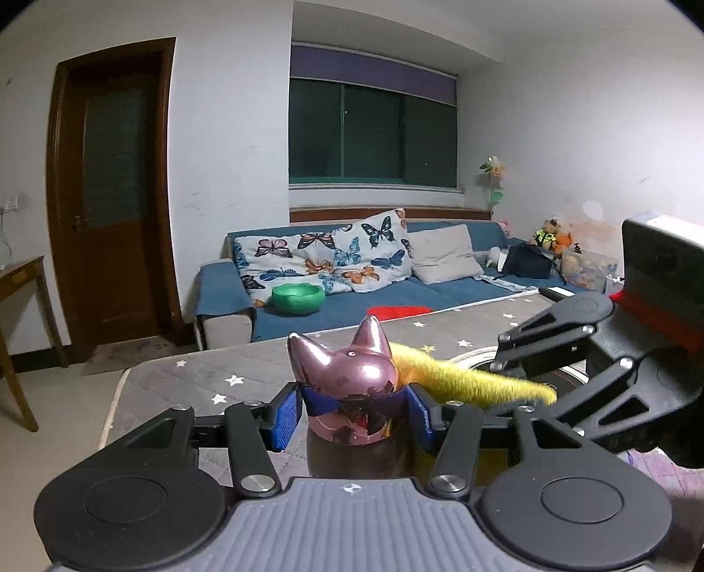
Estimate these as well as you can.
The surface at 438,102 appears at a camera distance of 3.25 m.
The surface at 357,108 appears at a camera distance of 2.93 m.
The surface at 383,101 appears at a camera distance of 3.01 m.
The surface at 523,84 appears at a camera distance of 2.42 m.
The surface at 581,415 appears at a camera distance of 0.13 m.
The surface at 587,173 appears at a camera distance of 2.12 m.
